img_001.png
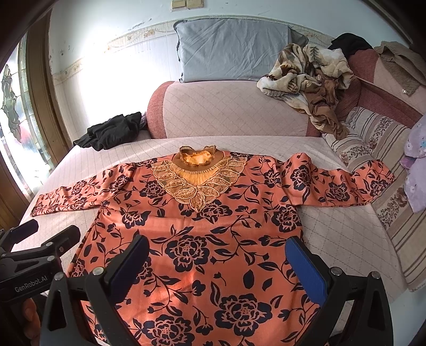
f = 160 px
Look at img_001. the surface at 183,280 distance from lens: 22 cm
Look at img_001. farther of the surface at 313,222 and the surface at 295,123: the surface at 295,123
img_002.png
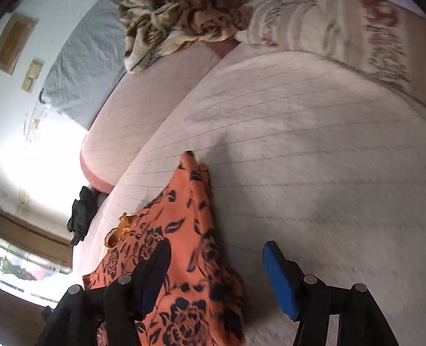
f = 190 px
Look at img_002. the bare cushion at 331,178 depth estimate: 14 cm
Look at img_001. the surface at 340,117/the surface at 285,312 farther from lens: the surface at 340,117
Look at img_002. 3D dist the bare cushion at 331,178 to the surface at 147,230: 26 cm
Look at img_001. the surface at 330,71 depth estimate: 42 cm
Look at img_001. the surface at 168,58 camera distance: 69 cm
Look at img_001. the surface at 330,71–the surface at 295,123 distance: 31 cm
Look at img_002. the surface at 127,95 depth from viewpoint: 54 cm
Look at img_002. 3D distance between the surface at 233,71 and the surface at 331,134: 30 cm
